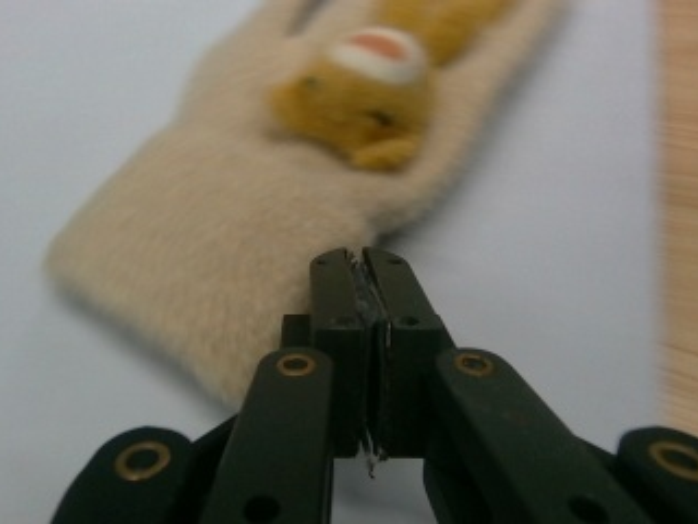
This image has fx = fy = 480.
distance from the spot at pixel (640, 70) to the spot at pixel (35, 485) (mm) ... 246
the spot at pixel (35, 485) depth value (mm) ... 116
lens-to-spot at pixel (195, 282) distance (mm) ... 117
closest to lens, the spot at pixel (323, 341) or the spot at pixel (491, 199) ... spot at pixel (323, 341)
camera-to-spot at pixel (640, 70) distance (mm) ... 191
